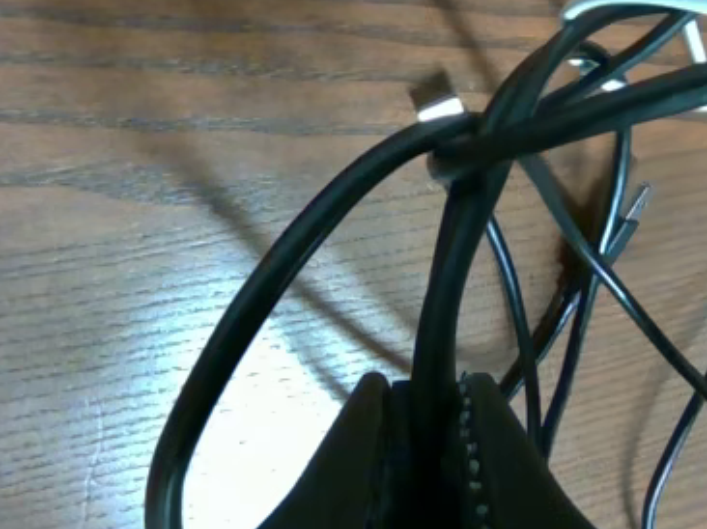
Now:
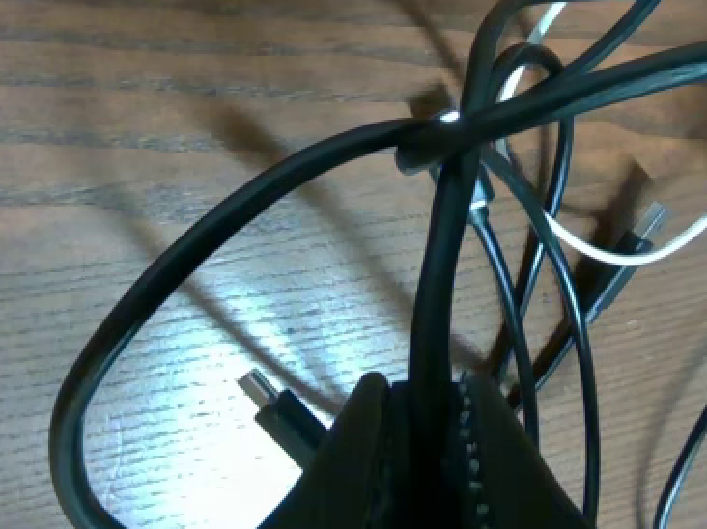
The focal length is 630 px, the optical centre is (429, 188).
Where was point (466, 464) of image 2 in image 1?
on the gripper
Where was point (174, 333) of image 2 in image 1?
[155, 316]
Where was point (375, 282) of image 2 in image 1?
[360, 265]
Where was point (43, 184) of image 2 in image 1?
[17, 164]
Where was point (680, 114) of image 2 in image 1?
hidden
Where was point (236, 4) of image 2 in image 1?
out of view
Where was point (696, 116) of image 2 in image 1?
hidden
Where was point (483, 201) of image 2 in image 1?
hidden
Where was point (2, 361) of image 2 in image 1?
out of view
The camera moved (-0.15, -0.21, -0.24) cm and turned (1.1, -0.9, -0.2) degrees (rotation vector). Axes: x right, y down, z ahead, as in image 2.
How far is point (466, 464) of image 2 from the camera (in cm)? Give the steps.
Same point in image 1: it moves with the camera, so can't triangulate
Estimated depth: about 7.2 cm
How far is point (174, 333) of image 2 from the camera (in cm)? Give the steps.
Same point in image 1: (155, 316)
Lens distortion: small
Without the rotation = (155, 316) rotated by (-1.1, 0.9, 0.2) degrees = (165, 327)
Disparity in x = 165 - 174 = -9 px, too small to triangulate
Estimated depth: about 16.6 cm
